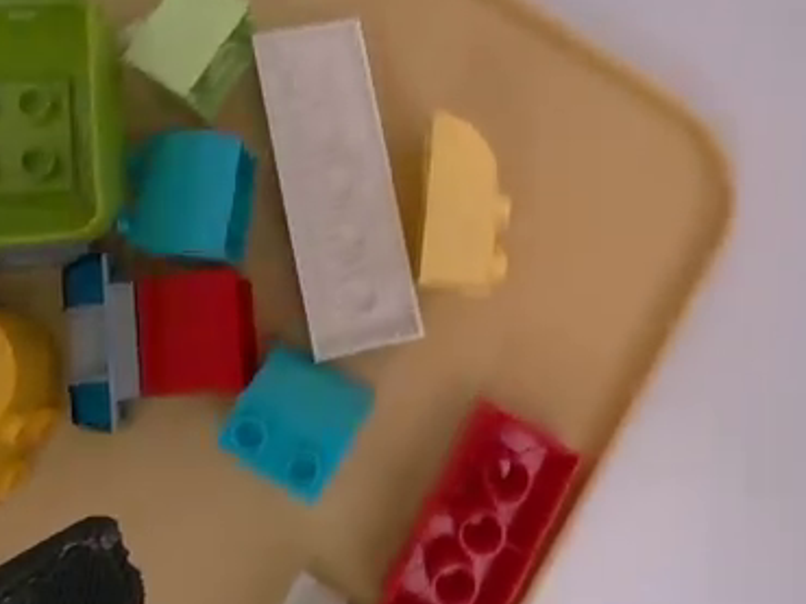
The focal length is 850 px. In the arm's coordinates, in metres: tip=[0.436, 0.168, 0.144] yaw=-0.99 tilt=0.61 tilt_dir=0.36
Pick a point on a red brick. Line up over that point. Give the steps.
Red brick: at (486, 535)
Where the gripper would land: (435, 450)
Error right in the picture ≈ 0.013 m
Error up in the picture ≈ -0.022 m
Picture right, in the arm's axes = (cos(yaw), sin(yaw)) = (cos(-0.99), sin(-0.99)) = (0.549, -0.836)
Picture up, in the arm's axes = (-sin(yaw), cos(yaw)) = (0.836, 0.549)
Move = error right × picture right + error up × picture up = 0.013 × (0.549, -0.836) + (-0.022) × (0.836, 0.549) = (-0.011, -0.023) m
Goal = tip + move = (0.436, 0.168) + (-0.011, -0.023) = (0.425, 0.145) m
Length of the move = √((-0.011)² + (-0.023)²) = 0.025 m
Lined up already (within 0.02 m)? 0.025 ≥ 0.02, so no
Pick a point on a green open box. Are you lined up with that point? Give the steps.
Green open box: at (9, 166)
Where the gripper would land: (435, 450)
Error right in the picture ≈ -0.116 m
Error up in the picture ≈ 0.078 m
Picture right, in the arm's axes = (cos(yaw), sin(yaw)) = (cos(-0.99), sin(-0.99)) = (0.549, -0.836)
Picture up, in the arm's axes = (-sin(yaw), cos(yaw)) = (0.836, 0.549)
Move = error right × picture right + error up × picture up = -0.116 × (0.549, -0.836) + 0.078 × (0.836, 0.549) = (0.002, 0.140) m
Goal = tip + move = (0.436, 0.168) + (0.002, 0.140) = (0.438, 0.308) m
Length of the move = √(0.002² + 0.140²) = 0.140 m
Lined up (within 0.02 m)? 0.140 ≥ 0.02, so no
